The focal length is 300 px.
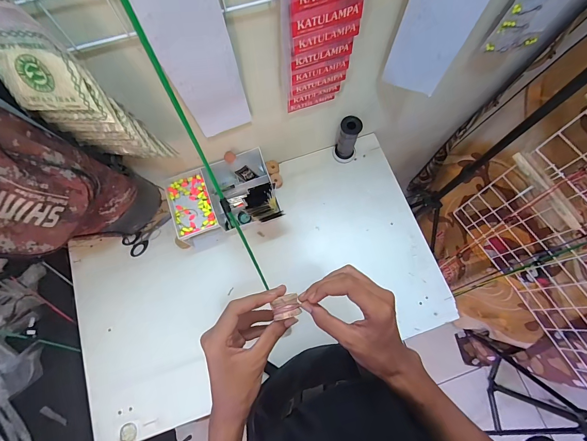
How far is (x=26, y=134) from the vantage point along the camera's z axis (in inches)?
14.01

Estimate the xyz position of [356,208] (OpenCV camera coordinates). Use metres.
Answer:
(0.157, -0.029, 0.744)

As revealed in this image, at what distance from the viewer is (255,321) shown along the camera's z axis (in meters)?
0.36

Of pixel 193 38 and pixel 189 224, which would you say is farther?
pixel 189 224

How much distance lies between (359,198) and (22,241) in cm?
64.1

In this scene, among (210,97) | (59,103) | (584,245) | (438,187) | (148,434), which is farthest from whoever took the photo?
(438,187)

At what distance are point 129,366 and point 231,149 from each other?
52.6cm

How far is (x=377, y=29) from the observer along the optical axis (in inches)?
19.71

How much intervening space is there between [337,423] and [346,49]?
0.50 metres

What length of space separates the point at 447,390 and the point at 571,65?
115.4 cm

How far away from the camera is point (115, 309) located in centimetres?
68.3

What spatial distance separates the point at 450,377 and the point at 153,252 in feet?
4.04

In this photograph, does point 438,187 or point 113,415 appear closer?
point 113,415

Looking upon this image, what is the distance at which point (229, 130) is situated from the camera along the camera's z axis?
58.7 centimetres

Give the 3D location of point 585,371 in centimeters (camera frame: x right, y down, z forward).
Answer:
(77.1, 39.7, 79.0)

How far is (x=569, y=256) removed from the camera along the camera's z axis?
69.2cm

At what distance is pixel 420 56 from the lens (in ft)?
1.62

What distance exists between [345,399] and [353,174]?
53.4 centimetres

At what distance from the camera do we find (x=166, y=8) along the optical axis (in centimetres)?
32.2

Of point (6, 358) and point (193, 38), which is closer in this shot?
point (193, 38)

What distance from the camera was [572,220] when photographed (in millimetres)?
590

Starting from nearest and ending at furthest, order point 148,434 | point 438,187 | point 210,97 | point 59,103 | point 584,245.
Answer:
point 59,103 → point 210,97 → point 148,434 → point 584,245 → point 438,187

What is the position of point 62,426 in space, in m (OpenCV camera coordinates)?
(-0.463, 0.412, 0.599)
